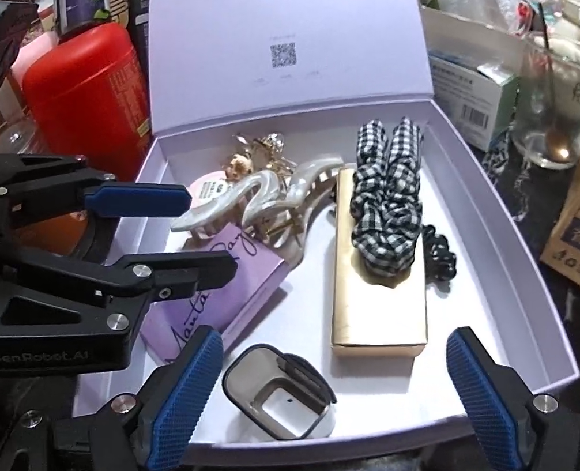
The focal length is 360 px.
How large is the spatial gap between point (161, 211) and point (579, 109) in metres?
0.359

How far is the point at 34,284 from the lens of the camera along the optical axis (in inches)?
3.98

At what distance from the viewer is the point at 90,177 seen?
159 mm

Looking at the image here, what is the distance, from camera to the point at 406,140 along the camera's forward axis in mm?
175

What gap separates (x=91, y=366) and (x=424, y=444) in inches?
5.78

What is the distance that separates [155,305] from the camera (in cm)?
20.1

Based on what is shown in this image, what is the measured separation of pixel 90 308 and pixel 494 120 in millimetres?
306

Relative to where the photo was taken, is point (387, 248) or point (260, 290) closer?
point (387, 248)

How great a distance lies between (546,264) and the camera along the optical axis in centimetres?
19.5

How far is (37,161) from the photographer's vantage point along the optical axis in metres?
0.155

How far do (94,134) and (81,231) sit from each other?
0.084 m

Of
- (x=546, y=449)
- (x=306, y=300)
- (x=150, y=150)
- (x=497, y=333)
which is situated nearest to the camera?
(x=546, y=449)

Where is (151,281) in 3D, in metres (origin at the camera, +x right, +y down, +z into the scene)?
(-0.050, 0.016, 0.121)

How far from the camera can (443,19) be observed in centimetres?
25.5

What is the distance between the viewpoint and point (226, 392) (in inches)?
5.40

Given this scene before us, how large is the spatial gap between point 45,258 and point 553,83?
38.4 cm

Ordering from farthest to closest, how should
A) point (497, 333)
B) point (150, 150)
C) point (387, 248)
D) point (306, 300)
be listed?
point (150, 150) > point (306, 300) > point (497, 333) > point (387, 248)

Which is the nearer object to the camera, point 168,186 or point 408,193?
point 408,193

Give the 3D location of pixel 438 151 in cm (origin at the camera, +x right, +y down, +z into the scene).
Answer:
(10.9, -6.3, 24.3)

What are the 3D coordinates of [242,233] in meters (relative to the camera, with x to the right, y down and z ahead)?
(-0.029, -0.001, 0.212)

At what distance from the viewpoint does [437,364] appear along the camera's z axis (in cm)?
16.9

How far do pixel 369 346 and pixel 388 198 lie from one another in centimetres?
6.7

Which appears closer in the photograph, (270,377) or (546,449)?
(546,449)
